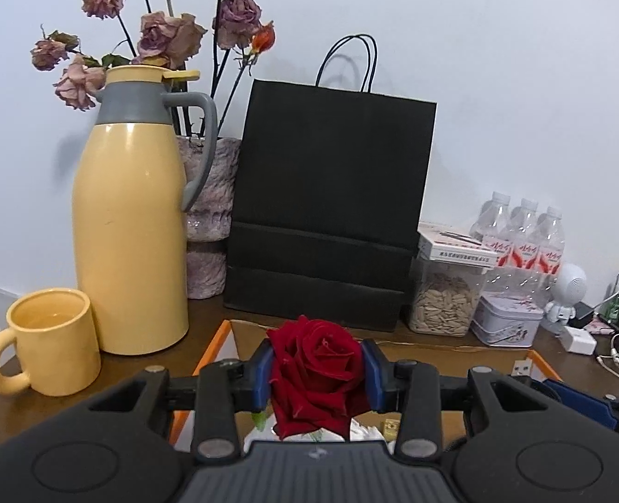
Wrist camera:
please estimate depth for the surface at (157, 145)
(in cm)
32.0
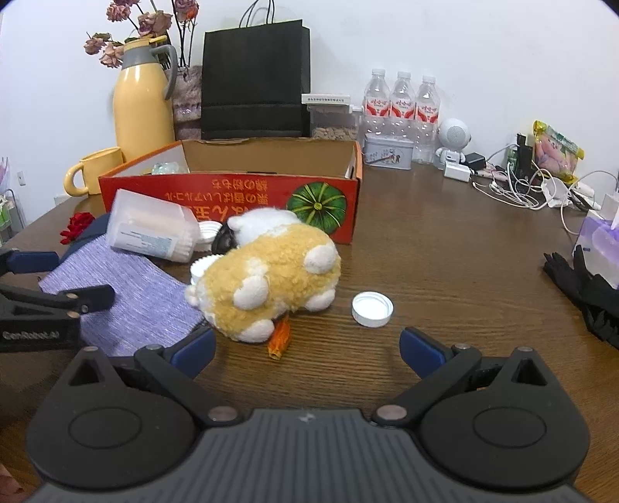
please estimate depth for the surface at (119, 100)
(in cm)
44.5
